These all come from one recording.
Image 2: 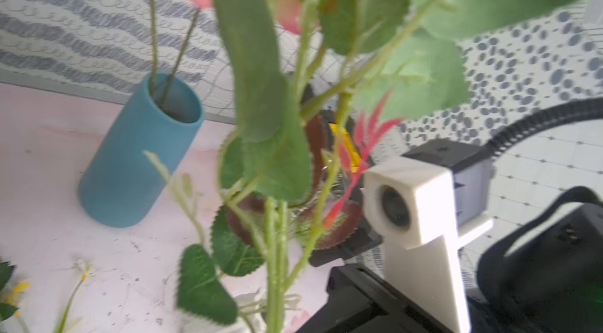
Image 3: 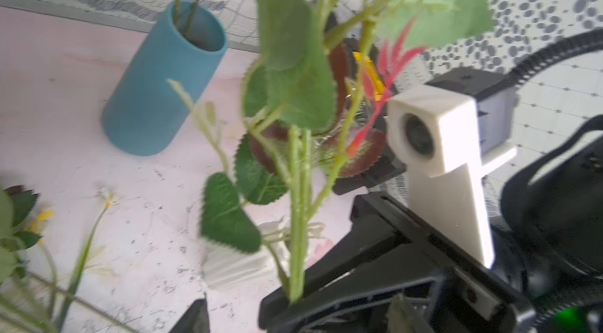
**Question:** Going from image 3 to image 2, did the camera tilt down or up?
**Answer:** Up.

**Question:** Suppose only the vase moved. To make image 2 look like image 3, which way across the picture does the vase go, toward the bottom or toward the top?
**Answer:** Toward the top.

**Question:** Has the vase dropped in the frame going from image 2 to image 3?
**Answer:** No.

